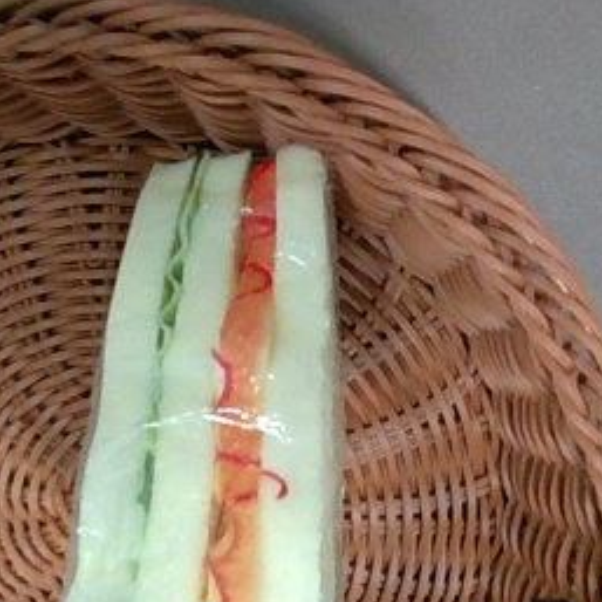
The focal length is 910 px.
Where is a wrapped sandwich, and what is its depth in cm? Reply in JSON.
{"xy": [209, 490], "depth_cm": 18.0}
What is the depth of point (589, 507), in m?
0.228
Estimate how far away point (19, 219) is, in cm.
25.5
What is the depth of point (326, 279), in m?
0.208
